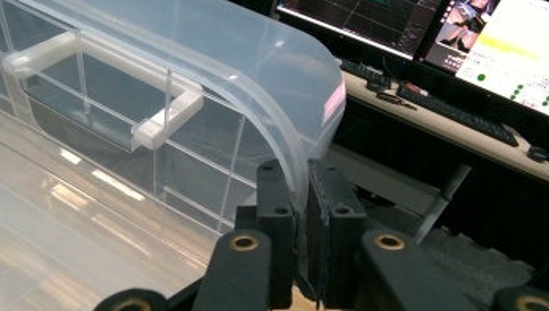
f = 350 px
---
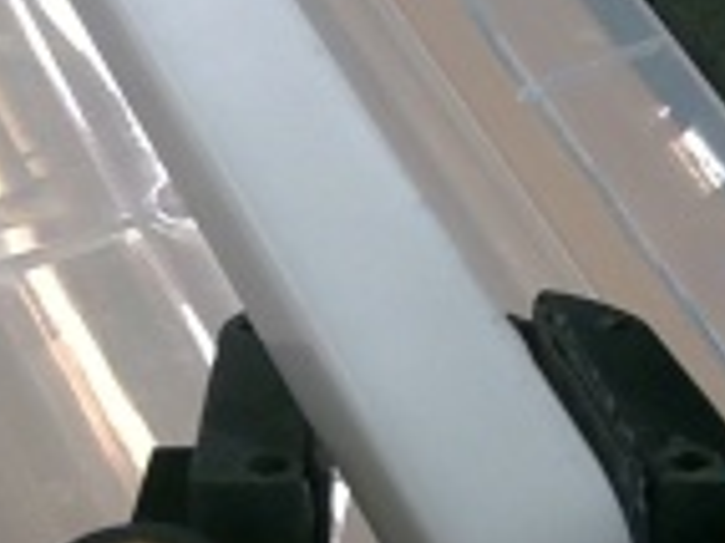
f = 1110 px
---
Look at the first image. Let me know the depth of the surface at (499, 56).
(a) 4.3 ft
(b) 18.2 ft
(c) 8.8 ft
a
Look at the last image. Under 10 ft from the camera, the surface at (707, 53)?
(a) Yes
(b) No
a
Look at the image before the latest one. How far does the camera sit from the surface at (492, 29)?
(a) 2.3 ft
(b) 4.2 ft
b
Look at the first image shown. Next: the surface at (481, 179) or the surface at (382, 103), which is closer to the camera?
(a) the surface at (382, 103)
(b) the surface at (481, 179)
a
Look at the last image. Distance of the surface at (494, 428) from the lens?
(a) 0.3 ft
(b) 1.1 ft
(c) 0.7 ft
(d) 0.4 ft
a
